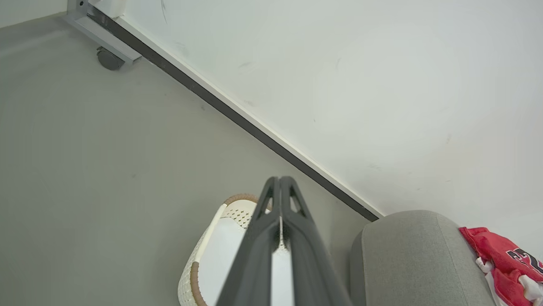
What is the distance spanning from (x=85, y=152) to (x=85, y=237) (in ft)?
0.608

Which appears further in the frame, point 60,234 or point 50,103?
point 50,103

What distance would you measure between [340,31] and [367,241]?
0.599 m

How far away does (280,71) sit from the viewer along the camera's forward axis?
0.685 meters

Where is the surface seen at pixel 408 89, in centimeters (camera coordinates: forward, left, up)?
(63.1, -38.7, 18.0)

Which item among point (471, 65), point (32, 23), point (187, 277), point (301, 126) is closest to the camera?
point (187, 277)

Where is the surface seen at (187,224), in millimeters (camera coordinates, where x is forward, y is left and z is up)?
(515, 192, -166)

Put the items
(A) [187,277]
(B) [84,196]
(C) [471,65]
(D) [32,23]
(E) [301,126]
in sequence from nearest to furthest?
(A) [187,277], (B) [84,196], (D) [32,23], (C) [471,65], (E) [301,126]

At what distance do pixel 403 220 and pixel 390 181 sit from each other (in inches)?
9.58

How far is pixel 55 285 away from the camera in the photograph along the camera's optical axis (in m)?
0.336

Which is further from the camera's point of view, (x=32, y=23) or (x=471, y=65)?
(x=471, y=65)

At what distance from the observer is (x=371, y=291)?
0.556 meters

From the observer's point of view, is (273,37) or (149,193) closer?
(149,193)

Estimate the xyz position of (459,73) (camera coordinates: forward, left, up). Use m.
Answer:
(0.577, -0.496, 0.211)

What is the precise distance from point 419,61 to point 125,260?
0.814 metres

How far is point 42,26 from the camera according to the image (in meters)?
0.566

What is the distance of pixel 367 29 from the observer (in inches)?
22.52

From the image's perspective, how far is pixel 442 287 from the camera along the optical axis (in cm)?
44.6

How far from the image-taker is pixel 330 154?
825 mm

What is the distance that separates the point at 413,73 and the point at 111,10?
855 millimetres

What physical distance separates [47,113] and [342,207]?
0.948 m

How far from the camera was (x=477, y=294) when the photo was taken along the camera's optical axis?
0.426m

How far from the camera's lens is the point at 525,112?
58.6 centimetres
